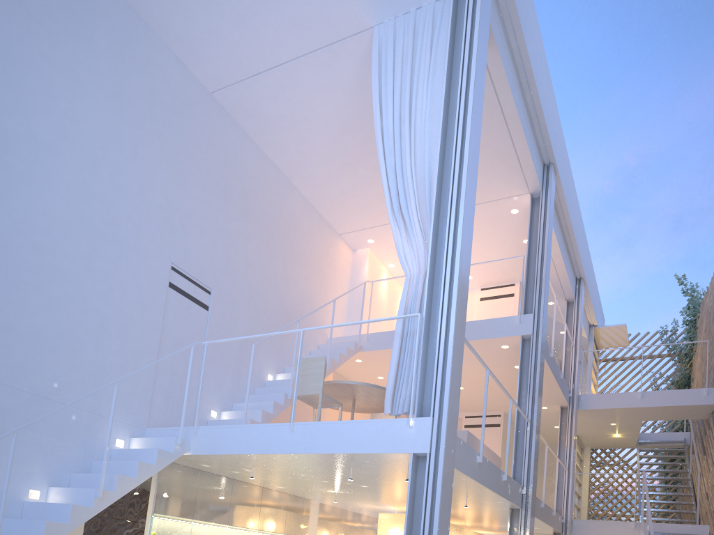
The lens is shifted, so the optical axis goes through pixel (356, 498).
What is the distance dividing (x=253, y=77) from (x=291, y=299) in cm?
149

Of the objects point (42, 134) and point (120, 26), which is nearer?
point (42, 134)

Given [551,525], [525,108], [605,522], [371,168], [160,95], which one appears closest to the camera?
[160,95]

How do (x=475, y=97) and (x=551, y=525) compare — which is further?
(x=551, y=525)

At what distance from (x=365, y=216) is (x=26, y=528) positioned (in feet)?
12.8

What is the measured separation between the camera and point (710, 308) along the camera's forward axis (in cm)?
624

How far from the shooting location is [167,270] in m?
3.56

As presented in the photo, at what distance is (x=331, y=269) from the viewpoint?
524 centimetres

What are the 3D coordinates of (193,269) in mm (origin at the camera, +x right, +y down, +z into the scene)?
(-1069, -1496, 3749)

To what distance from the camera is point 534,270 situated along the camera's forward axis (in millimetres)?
4481

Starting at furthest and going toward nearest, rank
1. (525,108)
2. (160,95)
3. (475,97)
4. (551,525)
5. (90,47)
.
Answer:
(551,525) → (525,108) → (160,95) → (90,47) → (475,97)

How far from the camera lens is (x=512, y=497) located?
3929 mm

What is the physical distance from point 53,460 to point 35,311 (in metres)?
0.74

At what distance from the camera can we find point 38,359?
9.37 ft

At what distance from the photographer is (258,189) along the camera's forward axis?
4.30 meters

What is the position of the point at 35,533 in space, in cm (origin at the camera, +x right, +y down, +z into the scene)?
(-143, 16, 255)

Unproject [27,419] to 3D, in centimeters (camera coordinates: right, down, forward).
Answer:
(-162, -39, 282)

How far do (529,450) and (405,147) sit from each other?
2.18 m

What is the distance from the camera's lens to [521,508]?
13.7 feet

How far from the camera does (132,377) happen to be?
3.35 meters

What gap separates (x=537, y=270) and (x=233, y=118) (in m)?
2.46

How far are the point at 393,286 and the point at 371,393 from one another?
10.1 ft
